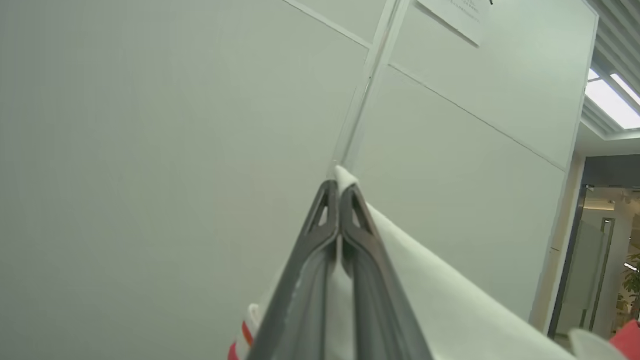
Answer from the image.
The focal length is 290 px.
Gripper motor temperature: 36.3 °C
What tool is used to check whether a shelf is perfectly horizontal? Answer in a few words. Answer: A spirit level.
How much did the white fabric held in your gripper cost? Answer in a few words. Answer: Can't tell from the photo.
So is the doorway at x=612, y=254 further from the camera than 300 inches, would you say? Answer: Nope.
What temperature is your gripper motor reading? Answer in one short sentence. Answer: The gripper motor is reading 36.3 °C.
distance the surface at x=96, y=278 and the doorway at x=612, y=254
(in inches) Answer: 173.7 inches.
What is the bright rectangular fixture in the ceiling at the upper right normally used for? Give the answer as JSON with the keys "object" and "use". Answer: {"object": "ceiling light", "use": "lighting the room"}
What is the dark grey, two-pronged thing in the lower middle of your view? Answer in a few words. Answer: Your gripper's fingers.
